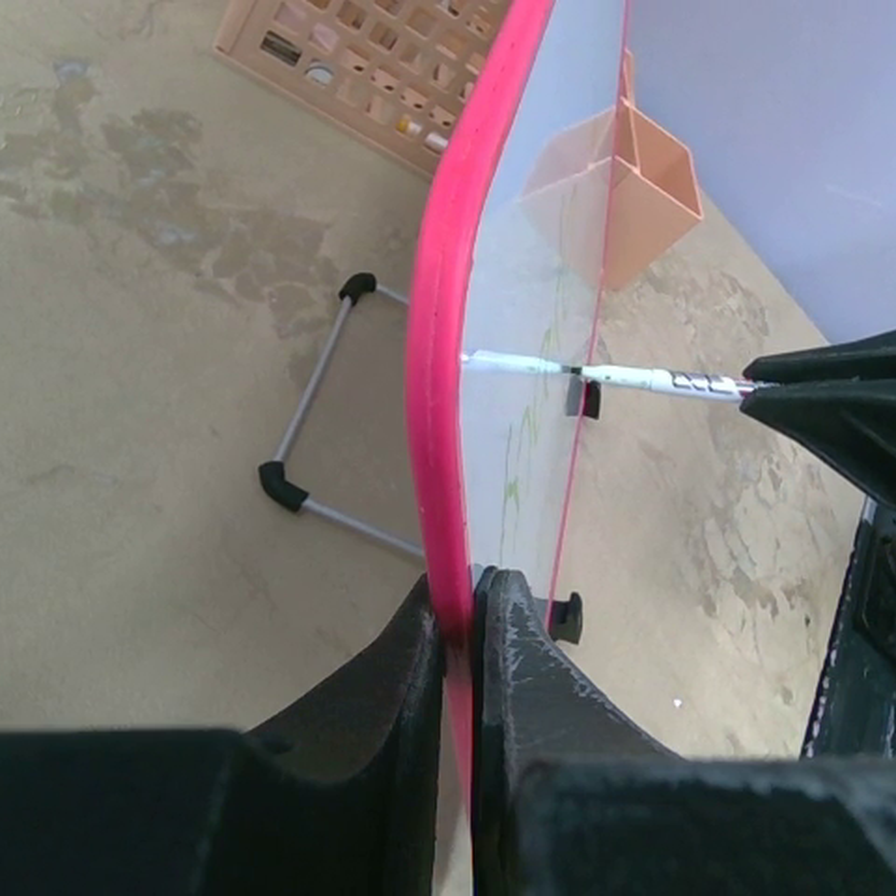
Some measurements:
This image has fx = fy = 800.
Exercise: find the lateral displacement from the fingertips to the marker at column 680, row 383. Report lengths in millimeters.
right by 76 millimeters
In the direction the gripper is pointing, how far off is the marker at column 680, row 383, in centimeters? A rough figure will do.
17 centimeters
